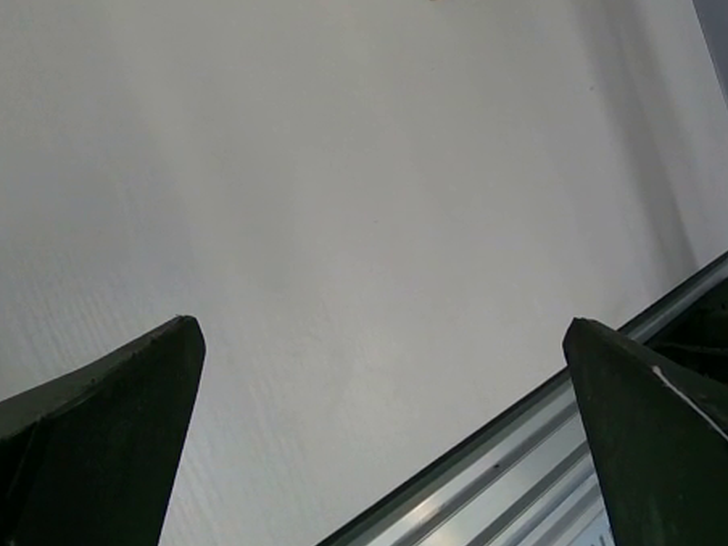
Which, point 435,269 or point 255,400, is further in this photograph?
point 435,269

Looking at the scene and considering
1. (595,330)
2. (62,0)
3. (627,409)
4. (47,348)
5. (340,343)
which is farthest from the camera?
(340,343)

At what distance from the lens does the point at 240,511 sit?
298 millimetres

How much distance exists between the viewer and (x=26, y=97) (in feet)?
0.888

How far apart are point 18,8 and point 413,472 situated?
0.300 metres

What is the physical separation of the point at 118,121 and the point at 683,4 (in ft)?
1.956

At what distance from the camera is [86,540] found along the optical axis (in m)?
0.096

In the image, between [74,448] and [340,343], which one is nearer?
[74,448]

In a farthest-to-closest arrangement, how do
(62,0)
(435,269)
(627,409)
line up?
(435,269) → (62,0) → (627,409)

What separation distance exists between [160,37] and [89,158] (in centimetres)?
7.2

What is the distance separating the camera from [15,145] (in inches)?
10.47

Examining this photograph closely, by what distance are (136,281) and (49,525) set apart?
0.211 meters

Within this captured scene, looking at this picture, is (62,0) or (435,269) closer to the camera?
(62,0)

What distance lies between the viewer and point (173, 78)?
30.8cm

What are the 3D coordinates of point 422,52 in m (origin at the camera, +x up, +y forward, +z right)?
(0.144, 0.405, 0.039)

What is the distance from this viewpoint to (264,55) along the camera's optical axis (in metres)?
0.338

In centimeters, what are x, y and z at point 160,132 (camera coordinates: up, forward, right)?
(6.7, 30.1, -9.7)

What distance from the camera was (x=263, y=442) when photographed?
0.309 meters

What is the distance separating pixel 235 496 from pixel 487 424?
6.68 inches

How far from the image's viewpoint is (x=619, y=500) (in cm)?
11.8

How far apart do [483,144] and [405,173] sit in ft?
0.252

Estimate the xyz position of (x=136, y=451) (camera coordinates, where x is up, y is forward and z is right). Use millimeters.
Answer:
(-32, 114, -40)

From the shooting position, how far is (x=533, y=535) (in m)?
0.401
